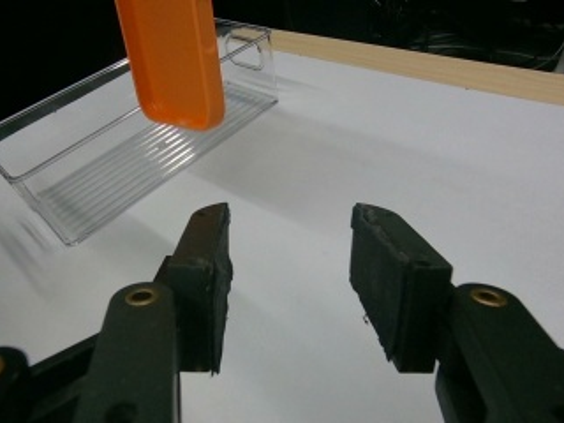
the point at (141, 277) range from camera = 263mm
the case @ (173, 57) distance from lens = 211mm
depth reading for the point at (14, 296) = 264mm
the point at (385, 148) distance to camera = 327mm
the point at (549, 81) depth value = 399mm
